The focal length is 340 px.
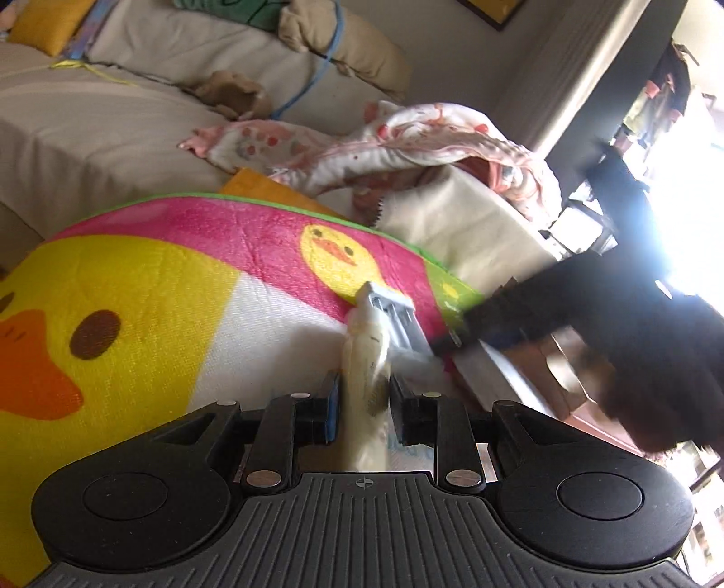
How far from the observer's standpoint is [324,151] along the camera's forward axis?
0.433 metres

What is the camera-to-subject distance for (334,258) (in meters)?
0.291

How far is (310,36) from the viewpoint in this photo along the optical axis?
0.735 m

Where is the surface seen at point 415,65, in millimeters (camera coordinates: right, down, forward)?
(182, -803, 959)

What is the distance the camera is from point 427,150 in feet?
1.418

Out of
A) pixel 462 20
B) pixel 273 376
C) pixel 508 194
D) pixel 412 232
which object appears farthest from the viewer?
pixel 462 20

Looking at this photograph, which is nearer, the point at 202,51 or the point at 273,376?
the point at 273,376

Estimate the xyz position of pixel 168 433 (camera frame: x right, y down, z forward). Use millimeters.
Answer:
(-48, 34, 69)

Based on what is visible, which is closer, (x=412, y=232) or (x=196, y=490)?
(x=196, y=490)

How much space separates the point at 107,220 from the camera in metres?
0.190

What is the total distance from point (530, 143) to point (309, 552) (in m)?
0.900

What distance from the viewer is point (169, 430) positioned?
0.232 ft

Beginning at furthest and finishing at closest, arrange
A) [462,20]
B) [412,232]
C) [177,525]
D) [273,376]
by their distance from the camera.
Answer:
[462,20] > [412,232] > [273,376] > [177,525]

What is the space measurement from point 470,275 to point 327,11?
86.9cm

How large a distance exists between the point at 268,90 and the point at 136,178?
622 mm

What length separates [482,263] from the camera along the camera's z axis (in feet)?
1.592

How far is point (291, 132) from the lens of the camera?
0.597m

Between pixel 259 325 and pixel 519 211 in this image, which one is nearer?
pixel 259 325

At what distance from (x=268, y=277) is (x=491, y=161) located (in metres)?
0.389

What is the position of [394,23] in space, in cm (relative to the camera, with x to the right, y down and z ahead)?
(11.1, -95.4, 88.6)

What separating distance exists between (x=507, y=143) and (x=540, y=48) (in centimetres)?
72.0

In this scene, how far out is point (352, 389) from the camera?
132 millimetres

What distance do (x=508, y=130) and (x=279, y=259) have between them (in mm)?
841
